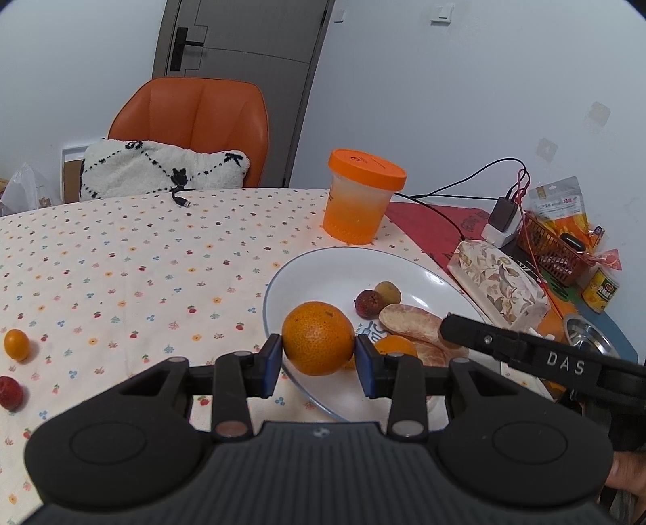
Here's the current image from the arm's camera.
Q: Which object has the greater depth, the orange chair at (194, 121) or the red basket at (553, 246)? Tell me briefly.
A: The orange chair is deeper.
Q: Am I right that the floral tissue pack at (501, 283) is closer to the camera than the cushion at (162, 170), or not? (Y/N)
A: Y
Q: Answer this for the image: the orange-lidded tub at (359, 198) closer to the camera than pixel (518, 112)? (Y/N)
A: Y
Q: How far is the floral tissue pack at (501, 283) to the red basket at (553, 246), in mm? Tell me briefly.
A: The distance is about 378 mm.
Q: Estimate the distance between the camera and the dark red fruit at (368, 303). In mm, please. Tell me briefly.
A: It's roughly 270 mm from the lens.
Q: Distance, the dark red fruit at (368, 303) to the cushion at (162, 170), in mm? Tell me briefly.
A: They're about 651 mm apart.
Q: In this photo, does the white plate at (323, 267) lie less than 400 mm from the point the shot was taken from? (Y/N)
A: Y
